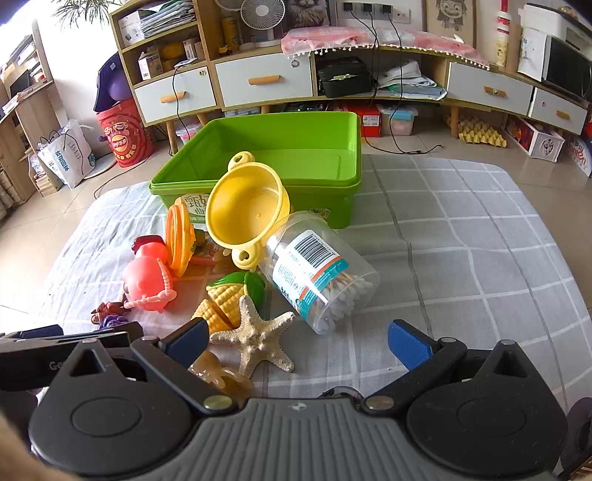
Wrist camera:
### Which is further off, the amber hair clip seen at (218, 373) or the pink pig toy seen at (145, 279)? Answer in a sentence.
I think the pink pig toy.

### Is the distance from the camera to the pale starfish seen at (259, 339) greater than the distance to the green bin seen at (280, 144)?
No

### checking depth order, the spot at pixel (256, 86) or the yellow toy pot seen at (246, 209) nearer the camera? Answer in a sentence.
It's the yellow toy pot seen at (246, 209).

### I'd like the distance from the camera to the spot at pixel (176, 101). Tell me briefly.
Close to 933 mm.

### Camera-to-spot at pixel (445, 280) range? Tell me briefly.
Roughly 243 mm from the viewpoint.

